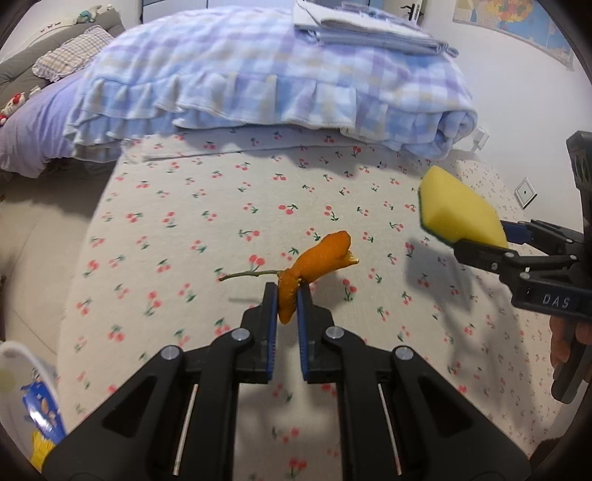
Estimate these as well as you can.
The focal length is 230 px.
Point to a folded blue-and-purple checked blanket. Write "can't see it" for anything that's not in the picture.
(x=266, y=74)

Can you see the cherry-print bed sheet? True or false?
true

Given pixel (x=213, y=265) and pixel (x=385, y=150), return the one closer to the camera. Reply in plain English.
Pixel (x=213, y=265) sits closer.

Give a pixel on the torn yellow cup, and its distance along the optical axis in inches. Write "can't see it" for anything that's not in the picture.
can't see it

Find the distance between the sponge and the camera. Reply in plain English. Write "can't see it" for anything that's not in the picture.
5.0 in.

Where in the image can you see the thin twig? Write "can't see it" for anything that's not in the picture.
(x=248, y=273)

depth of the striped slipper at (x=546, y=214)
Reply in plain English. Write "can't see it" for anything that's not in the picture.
can't see it

